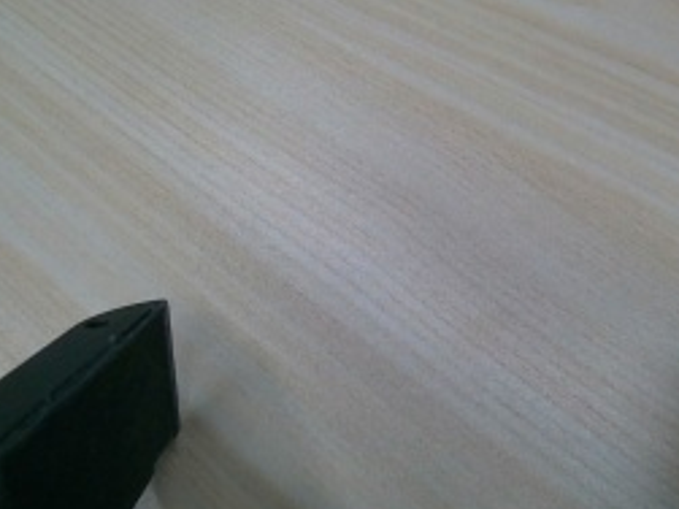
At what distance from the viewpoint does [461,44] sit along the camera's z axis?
0.450ft

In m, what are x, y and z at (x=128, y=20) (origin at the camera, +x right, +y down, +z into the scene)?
(-0.050, -0.057, 0.150)

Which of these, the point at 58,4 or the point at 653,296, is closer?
the point at 653,296

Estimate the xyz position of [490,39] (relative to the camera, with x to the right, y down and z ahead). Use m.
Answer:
(0.036, -0.051, 0.137)

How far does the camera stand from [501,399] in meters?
0.096

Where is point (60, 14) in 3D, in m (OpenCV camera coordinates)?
(-0.067, -0.058, 0.153)

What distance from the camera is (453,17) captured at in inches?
5.58

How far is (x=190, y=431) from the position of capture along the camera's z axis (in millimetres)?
100

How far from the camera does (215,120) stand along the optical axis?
132 millimetres

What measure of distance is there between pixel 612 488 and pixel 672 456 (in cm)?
1.2

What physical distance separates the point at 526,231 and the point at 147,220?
0.074m

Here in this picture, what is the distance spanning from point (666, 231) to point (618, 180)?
0.047ft

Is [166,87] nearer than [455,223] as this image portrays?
No

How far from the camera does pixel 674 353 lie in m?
0.097

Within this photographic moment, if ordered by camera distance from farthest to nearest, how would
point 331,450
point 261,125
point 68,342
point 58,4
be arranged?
1. point 58,4
2. point 261,125
3. point 331,450
4. point 68,342

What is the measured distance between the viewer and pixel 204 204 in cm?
12.1

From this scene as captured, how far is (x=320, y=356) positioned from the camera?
0.340ft

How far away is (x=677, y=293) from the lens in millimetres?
102

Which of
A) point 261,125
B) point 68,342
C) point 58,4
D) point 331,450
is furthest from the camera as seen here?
point 58,4

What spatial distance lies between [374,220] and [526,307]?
33mm

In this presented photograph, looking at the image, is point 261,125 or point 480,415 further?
point 261,125

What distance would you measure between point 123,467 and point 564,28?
0.427ft

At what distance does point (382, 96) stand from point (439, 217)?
0.111ft
